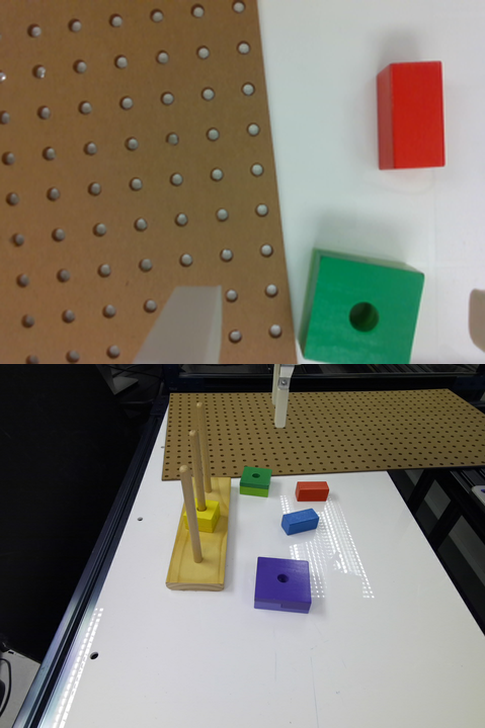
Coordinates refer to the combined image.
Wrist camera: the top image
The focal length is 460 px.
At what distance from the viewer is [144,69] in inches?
11.05

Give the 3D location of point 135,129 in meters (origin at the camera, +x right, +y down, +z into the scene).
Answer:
(-0.065, -0.031, 0.281)

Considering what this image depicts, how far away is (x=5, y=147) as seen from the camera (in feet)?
0.922

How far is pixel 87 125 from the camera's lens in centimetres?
28.1

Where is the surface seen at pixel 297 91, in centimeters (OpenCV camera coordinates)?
(3.3, -5.4, 28.3)

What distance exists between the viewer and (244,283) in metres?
0.282

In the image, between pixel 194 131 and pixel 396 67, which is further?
pixel 194 131

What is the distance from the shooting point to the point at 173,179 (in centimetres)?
28.2

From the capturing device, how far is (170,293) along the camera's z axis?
0.282m

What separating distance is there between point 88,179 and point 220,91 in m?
0.096

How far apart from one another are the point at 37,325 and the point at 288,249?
0.158 metres

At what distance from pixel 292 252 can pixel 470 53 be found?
0.161 m

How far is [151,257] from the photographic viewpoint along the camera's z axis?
282 mm

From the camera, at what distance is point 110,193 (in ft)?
0.923

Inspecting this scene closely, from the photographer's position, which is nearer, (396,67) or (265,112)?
(396,67)

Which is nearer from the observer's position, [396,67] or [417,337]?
[396,67]

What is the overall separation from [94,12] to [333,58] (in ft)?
0.480
